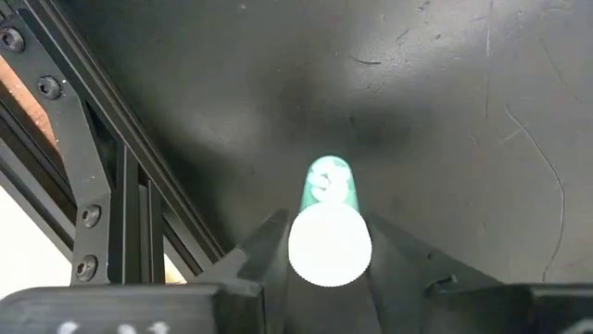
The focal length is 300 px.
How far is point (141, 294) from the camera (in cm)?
3.5
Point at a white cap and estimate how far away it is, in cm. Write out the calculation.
Location: (330, 247)
Edges: (329, 202), (329, 286)
Apparent size = 286 - 202 = 84 px
True size ≈ 2.5 cm
Distance = focal length * true size / apparent size = 300 * 2.5 / 84 = 8.9 cm
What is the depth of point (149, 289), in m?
0.035
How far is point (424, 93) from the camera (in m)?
0.142
